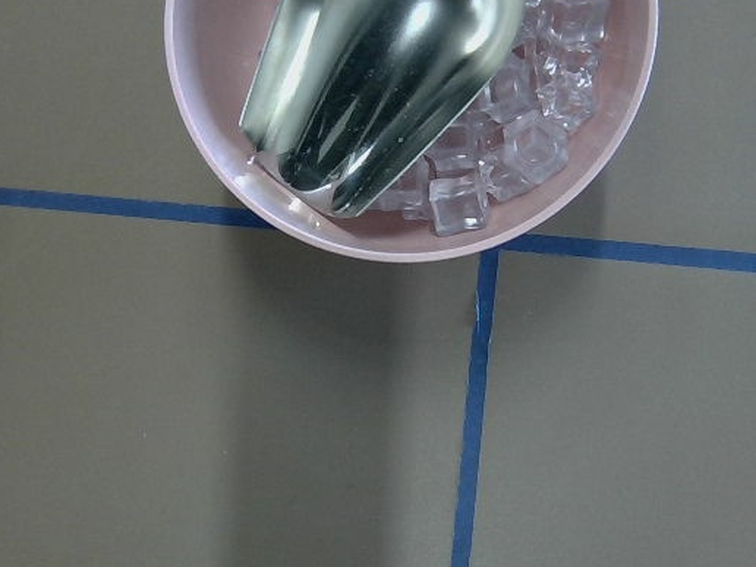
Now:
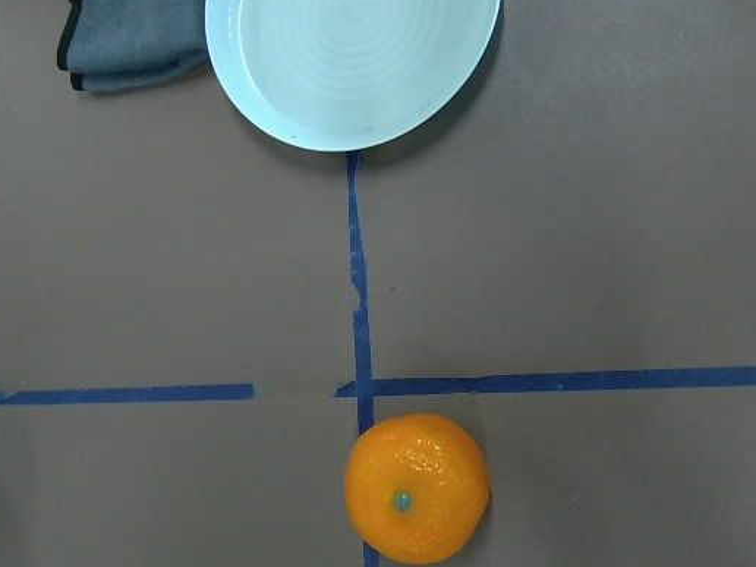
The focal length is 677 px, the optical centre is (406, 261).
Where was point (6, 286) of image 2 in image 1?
out of view
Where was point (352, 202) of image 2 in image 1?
out of view
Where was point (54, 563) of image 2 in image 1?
out of view
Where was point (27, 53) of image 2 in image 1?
out of view
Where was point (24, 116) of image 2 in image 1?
out of view
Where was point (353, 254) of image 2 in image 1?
out of view
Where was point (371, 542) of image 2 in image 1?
out of view
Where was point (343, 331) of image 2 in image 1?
out of view
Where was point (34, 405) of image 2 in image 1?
out of view
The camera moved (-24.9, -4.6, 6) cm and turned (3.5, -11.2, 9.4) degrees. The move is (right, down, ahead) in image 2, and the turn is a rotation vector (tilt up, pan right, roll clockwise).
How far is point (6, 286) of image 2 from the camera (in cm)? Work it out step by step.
Same point in image 1: out of view, so can't triangulate
Estimated depth ≈ 47.9 cm
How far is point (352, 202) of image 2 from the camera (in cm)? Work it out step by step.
Same point in image 1: out of view, so can't triangulate
Estimated depth ≈ 40.9 cm
